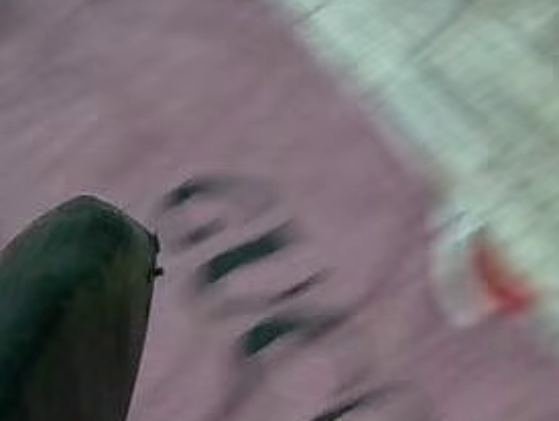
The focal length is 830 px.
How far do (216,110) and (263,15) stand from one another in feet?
0.679

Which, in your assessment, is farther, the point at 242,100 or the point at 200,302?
the point at 242,100

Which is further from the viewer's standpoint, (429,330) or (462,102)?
(462,102)

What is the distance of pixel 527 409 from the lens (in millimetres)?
279

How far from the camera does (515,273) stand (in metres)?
0.343

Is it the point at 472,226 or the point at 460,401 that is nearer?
the point at 460,401

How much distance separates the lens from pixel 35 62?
479 millimetres

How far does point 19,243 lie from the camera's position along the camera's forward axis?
0.089m

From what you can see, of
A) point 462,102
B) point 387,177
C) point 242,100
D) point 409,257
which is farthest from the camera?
point 462,102

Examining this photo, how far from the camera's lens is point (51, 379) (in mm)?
73

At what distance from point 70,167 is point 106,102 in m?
0.062

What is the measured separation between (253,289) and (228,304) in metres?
0.011

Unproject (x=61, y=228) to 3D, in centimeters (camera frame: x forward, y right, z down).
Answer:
(9.1, -2.3, 0.2)

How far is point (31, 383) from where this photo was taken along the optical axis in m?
0.068

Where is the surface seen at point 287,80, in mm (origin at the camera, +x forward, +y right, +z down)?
(428, 5, -67)

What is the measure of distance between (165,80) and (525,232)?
0.670 ft

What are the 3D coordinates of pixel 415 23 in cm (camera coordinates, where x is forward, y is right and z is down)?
(58.1, 9.7, -13.2)

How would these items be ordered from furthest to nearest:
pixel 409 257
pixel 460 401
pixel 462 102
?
pixel 462 102
pixel 409 257
pixel 460 401

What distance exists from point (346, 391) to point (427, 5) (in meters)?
0.422

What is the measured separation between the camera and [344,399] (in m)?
0.253

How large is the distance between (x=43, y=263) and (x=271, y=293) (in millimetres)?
214

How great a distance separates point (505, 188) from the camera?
1.311 ft

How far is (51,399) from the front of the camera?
0.238 feet
